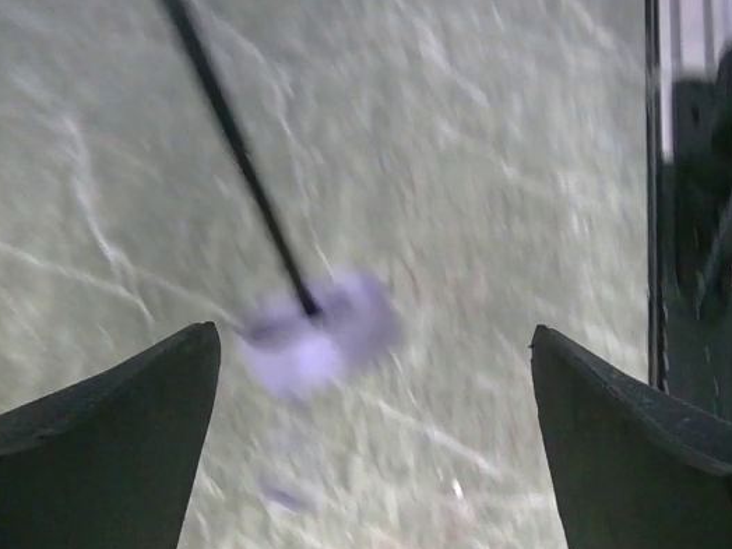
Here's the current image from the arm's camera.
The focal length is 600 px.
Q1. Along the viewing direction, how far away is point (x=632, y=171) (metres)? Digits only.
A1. 0.494

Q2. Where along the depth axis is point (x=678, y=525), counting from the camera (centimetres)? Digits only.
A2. 6.9

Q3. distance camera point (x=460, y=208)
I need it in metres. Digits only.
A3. 0.495

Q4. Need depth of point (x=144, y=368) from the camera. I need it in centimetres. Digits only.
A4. 11.2

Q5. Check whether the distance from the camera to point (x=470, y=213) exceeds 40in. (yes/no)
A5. no

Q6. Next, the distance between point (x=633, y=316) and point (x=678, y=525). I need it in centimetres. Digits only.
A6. 42.2

